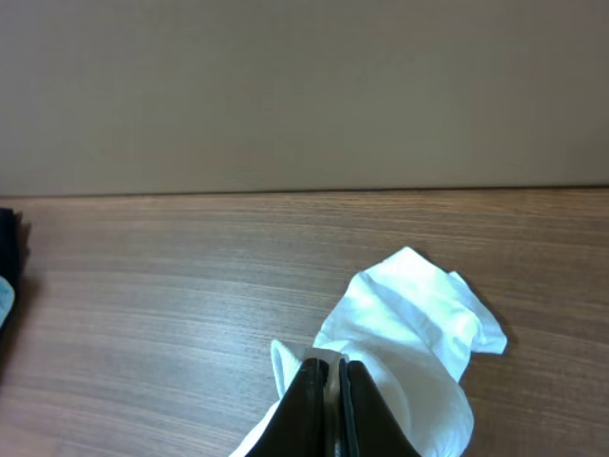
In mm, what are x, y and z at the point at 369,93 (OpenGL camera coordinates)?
(41, 83, -250)

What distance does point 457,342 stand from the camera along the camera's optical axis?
12.03 inches

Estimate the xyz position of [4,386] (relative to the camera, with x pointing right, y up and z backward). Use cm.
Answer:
(-35.5, -18.8, -51.9)

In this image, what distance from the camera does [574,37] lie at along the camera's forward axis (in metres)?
0.18

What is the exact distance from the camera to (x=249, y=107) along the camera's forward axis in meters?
0.29

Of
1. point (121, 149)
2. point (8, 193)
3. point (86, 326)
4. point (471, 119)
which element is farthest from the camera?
point (8, 193)

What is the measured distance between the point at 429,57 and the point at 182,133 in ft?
0.71

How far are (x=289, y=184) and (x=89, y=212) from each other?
0.30 m

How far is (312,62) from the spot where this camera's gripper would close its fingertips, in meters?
0.19

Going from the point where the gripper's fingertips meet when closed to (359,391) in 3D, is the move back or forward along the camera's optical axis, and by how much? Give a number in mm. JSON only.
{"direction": "back", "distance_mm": 21}

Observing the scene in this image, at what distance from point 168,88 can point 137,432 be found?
0.33 m

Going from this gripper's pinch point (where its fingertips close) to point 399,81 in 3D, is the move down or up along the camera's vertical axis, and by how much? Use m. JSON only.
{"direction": "up", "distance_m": 0.120}

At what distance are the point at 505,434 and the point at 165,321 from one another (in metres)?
0.34

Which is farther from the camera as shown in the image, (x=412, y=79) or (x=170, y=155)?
(x=170, y=155)

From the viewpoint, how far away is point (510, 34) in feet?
0.61

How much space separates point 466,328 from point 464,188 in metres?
0.12

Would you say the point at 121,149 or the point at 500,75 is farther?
the point at 121,149

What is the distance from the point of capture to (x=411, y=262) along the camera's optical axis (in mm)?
343

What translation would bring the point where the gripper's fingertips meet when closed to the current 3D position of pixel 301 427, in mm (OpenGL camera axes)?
(-9, 4, 32)

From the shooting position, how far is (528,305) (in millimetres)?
300

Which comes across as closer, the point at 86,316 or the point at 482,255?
the point at 482,255

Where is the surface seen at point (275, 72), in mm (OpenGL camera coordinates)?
(-17, 93, -249)

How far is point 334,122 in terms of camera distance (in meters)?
0.29

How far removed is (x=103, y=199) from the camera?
21.94 inches

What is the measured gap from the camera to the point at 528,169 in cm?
30.0

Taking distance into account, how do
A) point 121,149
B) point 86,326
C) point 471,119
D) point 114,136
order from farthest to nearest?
point 86,326 → point 121,149 → point 114,136 → point 471,119

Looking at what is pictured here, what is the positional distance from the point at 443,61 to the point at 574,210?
184 millimetres
